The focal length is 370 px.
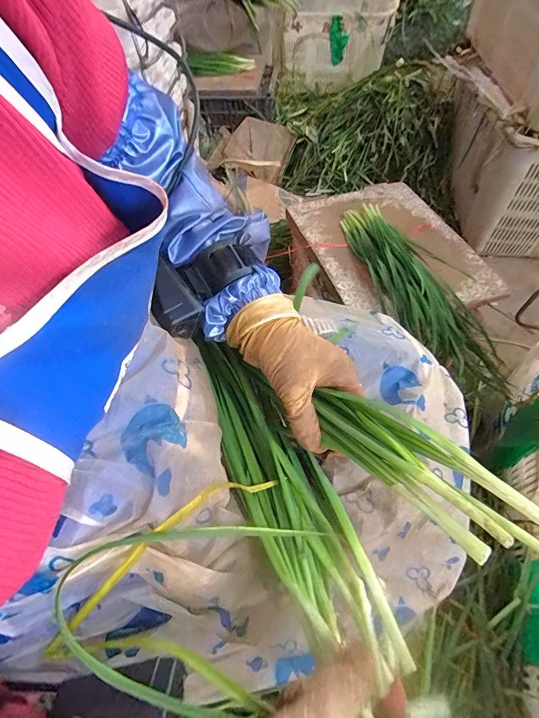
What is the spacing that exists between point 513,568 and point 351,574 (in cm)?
38.5

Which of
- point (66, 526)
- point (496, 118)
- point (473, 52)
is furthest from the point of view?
point (473, 52)

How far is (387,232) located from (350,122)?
67.7 cm

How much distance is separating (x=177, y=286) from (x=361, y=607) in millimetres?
278

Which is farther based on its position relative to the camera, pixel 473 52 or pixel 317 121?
pixel 317 121

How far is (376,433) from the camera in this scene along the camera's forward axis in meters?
0.265

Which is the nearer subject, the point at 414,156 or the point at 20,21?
the point at 20,21

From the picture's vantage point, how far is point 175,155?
11.72 inches

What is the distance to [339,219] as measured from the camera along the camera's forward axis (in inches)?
33.05

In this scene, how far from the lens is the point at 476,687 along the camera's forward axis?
0.416 metres

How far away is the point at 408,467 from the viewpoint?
0.245 metres

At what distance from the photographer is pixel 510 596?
464 millimetres

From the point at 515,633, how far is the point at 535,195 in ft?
3.066

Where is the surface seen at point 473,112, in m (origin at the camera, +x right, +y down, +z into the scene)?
(0.541, -0.654, 0.976)

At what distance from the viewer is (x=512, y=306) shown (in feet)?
3.288

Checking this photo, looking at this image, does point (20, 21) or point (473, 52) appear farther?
point (473, 52)

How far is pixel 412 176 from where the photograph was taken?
3.901ft

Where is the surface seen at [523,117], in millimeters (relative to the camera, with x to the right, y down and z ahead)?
(572, -544, 828)

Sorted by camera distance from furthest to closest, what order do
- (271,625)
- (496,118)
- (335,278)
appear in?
(496,118) → (335,278) → (271,625)

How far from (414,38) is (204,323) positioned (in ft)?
6.790

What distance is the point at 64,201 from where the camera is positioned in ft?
0.609

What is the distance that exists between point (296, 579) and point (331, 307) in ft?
1.012

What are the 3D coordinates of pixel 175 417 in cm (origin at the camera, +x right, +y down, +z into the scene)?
(-6.4, 4.0, 24.9)
